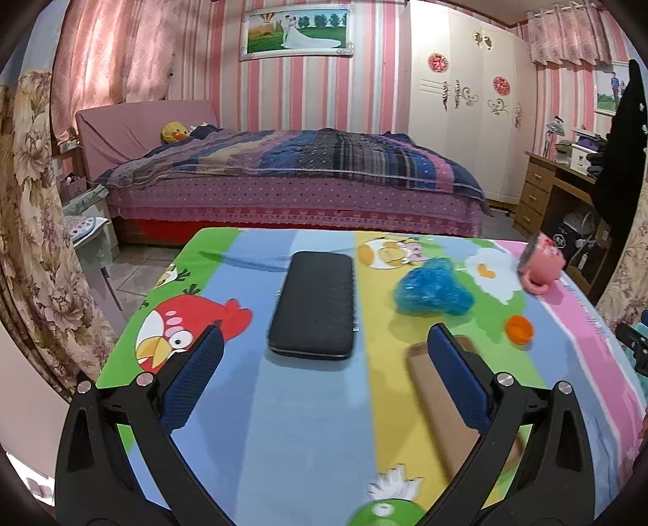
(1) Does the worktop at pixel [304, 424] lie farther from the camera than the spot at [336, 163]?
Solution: no
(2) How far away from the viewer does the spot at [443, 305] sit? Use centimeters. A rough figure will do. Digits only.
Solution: 24
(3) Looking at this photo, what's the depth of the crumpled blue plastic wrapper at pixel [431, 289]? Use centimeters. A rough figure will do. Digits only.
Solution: 24
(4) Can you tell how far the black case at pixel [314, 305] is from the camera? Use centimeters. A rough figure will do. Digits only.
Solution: 25
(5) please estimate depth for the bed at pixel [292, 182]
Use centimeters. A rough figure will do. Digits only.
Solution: 100
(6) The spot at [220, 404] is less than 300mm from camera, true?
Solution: yes
